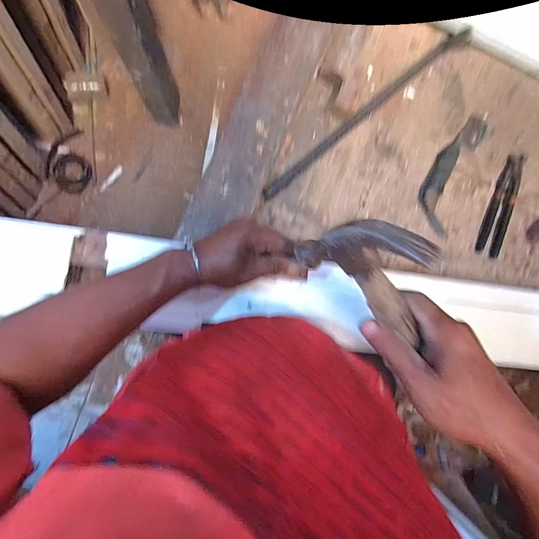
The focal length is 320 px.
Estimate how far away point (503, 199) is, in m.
0.635
